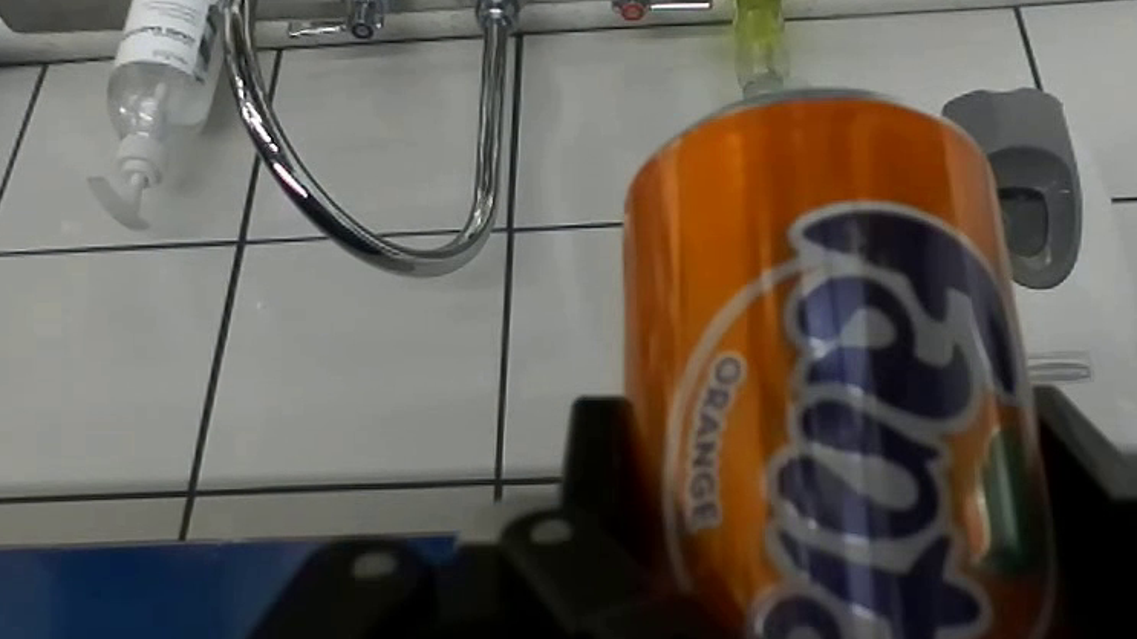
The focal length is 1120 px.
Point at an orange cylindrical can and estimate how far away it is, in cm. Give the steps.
Pixel: (827, 373)
Endpoints: (634, 430), (1025, 374)
Size in pixels = sqrt((1025 - 634)**2 + (430 - 374)**2) = 395 px
Actual size ~ 5.0 cm
Depth = focal length * actual size / size in pixels = 1120 * 5.0 / 395 = 14.2 cm
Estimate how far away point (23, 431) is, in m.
0.762
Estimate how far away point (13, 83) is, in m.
0.947
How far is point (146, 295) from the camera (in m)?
0.817
